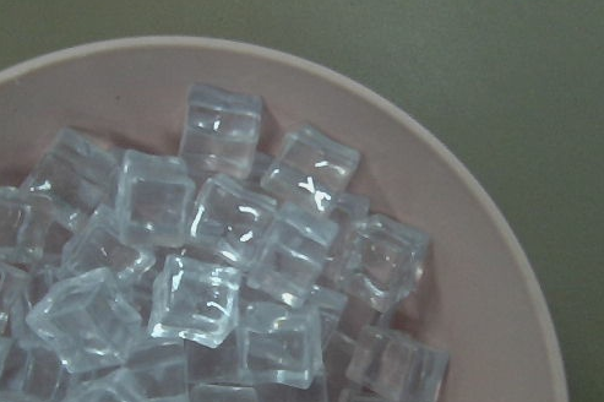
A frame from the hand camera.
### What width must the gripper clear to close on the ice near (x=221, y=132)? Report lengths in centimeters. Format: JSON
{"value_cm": 2.4}

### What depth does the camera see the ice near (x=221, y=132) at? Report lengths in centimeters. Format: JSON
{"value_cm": 18.1}

